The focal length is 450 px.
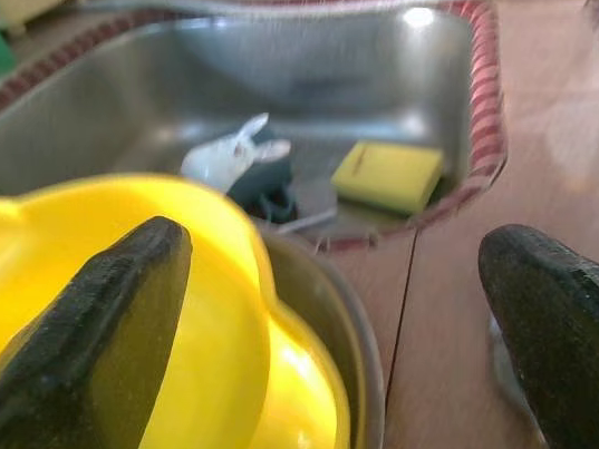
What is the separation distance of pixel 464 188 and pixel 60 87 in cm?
41.6

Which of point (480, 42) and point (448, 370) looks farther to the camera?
point (480, 42)

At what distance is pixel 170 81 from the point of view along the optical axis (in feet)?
1.76

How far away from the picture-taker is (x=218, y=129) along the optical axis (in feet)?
1.85

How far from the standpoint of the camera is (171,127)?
564 mm

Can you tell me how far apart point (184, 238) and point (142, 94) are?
0.49 meters

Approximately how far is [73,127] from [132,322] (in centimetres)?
46.0

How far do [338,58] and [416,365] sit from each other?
391 mm

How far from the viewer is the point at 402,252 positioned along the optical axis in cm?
18.9

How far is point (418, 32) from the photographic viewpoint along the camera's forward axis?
0.42m

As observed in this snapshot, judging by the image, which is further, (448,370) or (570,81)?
(570,81)

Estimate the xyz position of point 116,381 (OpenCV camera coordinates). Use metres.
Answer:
(-0.027, 0.023, 0.067)

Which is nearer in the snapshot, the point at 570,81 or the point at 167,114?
the point at 570,81

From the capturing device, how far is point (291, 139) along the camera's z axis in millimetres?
531

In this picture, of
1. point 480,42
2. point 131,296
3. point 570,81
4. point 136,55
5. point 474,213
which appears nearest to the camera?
point 131,296

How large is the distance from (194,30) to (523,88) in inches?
14.65

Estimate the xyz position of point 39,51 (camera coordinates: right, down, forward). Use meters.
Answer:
(-0.271, -0.180, 0.462)

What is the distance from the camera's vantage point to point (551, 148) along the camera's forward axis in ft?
0.73

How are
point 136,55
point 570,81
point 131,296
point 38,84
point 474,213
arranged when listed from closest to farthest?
1. point 131,296
2. point 474,213
3. point 570,81
4. point 38,84
5. point 136,55

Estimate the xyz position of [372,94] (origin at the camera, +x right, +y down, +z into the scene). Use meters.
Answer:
(0.080, -0.144, 0.487)

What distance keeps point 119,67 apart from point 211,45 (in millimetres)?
107

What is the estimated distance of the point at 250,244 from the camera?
0.12 metres

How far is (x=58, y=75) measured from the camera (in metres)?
0.45
